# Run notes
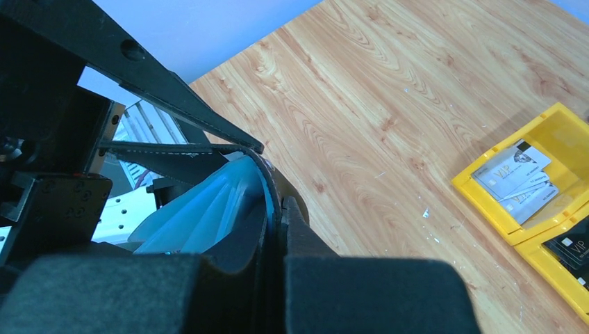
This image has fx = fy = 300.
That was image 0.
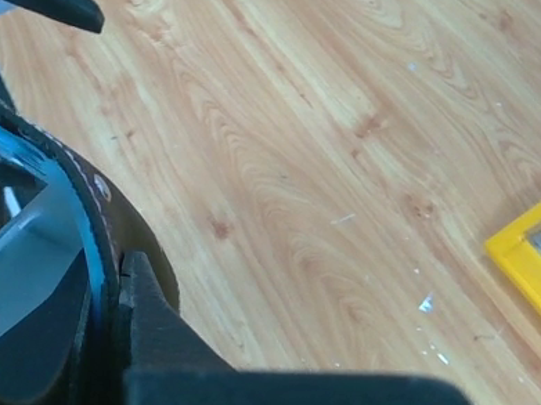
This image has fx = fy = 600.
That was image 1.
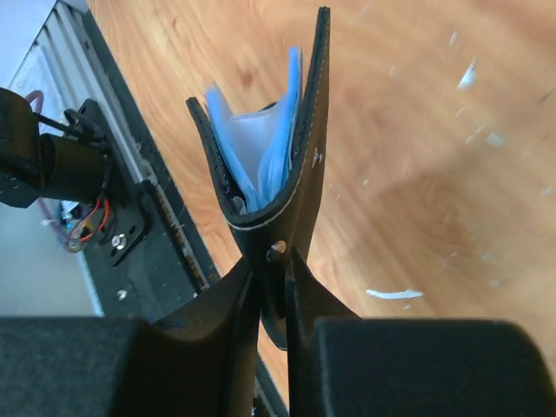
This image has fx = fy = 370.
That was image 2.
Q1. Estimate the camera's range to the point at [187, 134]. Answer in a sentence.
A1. From the viewpoint of this photo, the point at [187, 134] is 34.9 cm away.

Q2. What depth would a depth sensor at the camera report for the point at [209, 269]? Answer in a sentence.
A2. In this image, the depth of the point at [209, 269] is roughly 31.8 cm.

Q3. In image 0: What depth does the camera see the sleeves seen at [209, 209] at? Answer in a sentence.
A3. From the lens, the sleeves seen at [209, 209] are about 12.3 cm away.

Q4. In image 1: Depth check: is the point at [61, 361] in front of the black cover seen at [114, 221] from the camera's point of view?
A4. yes

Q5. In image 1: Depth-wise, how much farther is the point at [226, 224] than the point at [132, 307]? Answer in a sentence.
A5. The difference in camera distance, the point at [226, 224] minus the point at [132, 307], is 42.3 cm.

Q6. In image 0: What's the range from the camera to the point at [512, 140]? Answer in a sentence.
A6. The z-distance from the camera to the point at [512, 140] is 41.6 cm.

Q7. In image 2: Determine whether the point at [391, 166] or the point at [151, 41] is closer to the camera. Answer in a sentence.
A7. Between the point at [391, 166] and the point at [151, 41], the one more in the foreground is the point at [391, 166].

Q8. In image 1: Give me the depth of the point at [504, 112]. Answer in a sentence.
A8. The scene depth at the point at [504, 112] is 58.8 cm.

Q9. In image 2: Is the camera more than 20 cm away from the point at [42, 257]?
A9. yes

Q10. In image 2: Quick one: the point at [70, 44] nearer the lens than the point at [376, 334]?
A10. no

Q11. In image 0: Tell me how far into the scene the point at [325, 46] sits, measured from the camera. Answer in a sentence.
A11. Looking through the camera, the point at [325, 46] is about 61.2 cm away.

